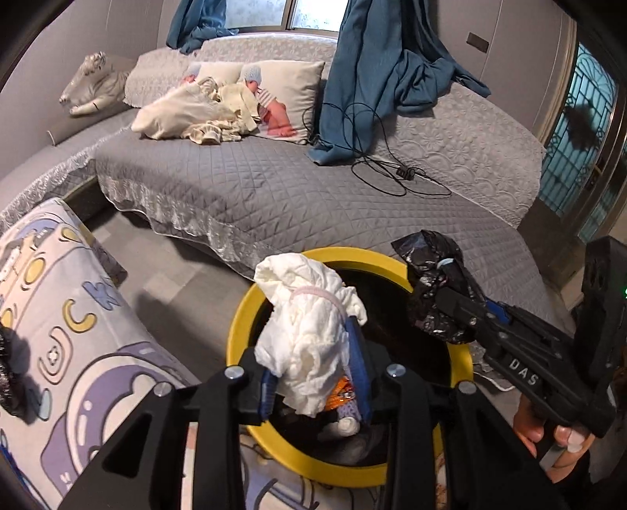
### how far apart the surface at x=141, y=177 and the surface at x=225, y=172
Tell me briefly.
Somewhere around 358 millimetres.

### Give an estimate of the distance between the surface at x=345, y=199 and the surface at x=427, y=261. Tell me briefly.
It comes to 429 millimetres.

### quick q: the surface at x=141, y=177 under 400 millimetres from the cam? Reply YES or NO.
NO

